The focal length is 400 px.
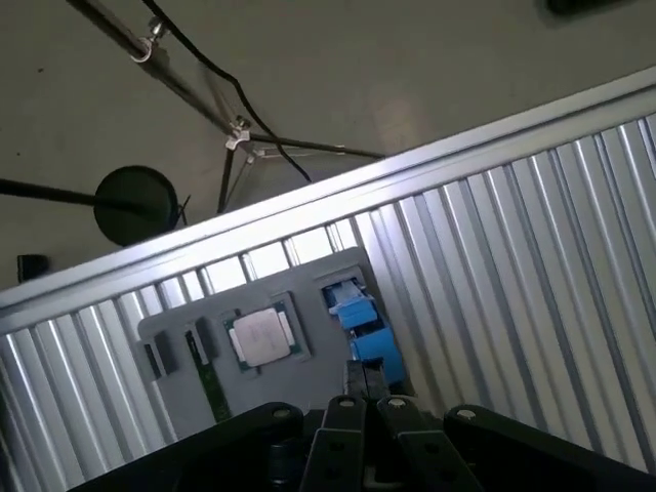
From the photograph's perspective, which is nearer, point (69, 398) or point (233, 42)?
point (69, 398)

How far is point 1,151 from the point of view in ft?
3.833

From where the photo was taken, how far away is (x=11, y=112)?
1157 millimetres

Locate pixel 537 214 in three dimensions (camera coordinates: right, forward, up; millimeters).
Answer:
(178, 342, 29)

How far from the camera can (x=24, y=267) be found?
1.125 m

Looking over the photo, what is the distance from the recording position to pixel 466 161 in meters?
0.342

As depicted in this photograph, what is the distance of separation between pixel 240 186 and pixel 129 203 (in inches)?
12.57

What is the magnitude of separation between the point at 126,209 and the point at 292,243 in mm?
960

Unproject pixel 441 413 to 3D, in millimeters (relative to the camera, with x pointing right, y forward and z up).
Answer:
(97, 350, -145)

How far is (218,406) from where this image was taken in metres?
0.330

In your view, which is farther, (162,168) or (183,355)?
(162,168)

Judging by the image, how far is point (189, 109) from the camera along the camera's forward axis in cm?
115.5

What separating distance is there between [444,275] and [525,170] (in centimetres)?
11.3

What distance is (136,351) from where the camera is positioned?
35.1 cm

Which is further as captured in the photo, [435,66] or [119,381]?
[435,66]

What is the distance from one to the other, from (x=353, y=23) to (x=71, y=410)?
45.43 inches

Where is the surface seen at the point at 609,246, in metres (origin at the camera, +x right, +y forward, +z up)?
(0.241, 0.343, 0.002)

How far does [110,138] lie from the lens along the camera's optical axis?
3.810 feet

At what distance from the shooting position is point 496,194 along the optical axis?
1.125 ft

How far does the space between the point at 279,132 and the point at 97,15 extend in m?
0.832

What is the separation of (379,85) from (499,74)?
34.8 cm
